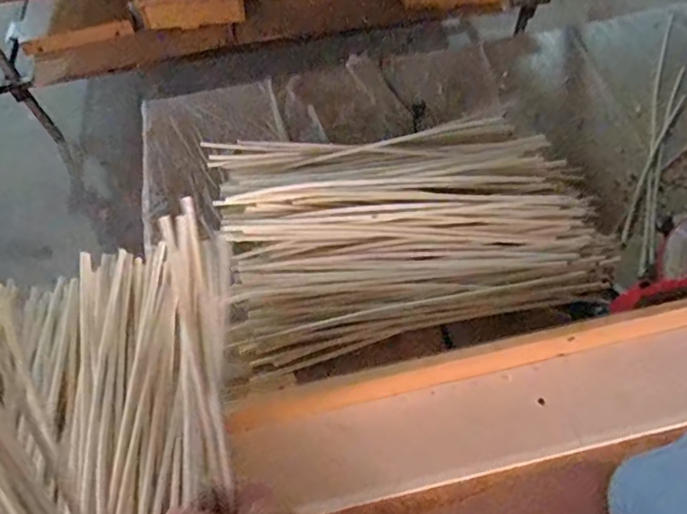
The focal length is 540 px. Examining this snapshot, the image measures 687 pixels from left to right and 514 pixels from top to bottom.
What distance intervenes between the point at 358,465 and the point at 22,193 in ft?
6.419

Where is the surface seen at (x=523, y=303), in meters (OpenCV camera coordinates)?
(0.237, 0.061, 0.714)

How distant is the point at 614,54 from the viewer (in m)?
1.276

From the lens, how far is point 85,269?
1.891 ft

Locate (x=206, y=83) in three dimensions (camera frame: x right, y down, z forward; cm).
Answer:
(-52.3, -66.0, 206.4)

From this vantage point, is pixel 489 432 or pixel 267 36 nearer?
pixel 489 432

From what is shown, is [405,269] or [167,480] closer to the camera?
[167,480]

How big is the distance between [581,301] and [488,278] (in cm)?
12.2

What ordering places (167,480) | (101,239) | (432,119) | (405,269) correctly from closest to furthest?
(167,480) → (405,269) → (432,119) → (101,239)

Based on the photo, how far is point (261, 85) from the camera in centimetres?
111.7

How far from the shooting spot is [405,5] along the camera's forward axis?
203.4 centimetres

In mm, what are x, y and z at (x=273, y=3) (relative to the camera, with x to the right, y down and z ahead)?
(-254, -925, 1974)

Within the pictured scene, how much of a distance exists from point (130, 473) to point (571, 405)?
44.7cm

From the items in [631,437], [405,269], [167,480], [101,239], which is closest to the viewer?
[167,480]

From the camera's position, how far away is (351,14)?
6.721 ft

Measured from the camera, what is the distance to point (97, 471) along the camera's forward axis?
1.579 ft

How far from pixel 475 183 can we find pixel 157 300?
466mm

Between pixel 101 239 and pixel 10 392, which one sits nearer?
pixel 10 392

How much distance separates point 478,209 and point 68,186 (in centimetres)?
172.9

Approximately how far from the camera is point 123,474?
0.489 meters

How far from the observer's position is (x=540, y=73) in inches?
41.27

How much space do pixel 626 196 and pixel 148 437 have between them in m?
0.804

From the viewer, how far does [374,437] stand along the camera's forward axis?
0.575m
